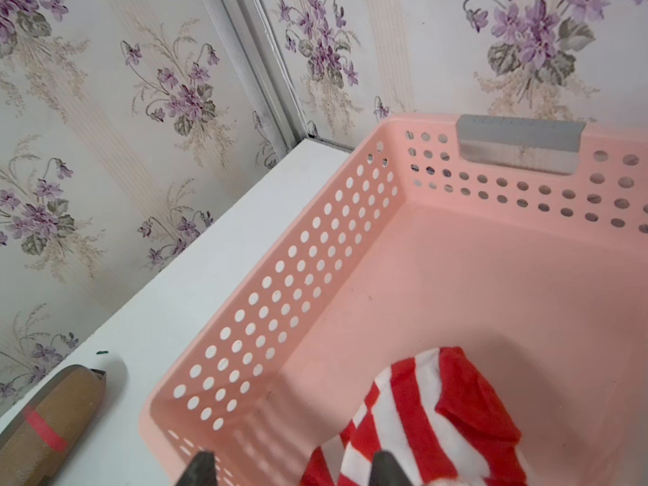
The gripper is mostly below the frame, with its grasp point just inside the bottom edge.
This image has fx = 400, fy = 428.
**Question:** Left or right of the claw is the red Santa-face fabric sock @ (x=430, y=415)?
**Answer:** Easy: right.

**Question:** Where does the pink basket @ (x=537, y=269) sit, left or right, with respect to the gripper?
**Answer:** The answer is right.

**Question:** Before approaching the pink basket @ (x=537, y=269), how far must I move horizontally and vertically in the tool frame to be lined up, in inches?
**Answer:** The in-plane displacement from the gripper axis to the pink basket @ (x=537, y=269) amounts to 7.0 in right and 2.1 in down.

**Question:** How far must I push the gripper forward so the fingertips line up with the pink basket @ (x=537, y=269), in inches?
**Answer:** Estimated 7.4 in.

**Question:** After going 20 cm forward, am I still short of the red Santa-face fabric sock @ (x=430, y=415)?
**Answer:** No.

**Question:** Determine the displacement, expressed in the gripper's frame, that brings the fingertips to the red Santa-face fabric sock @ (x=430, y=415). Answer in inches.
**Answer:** Move the gripper 2.9 in right, 3.0 in down and 3.3 in forward.

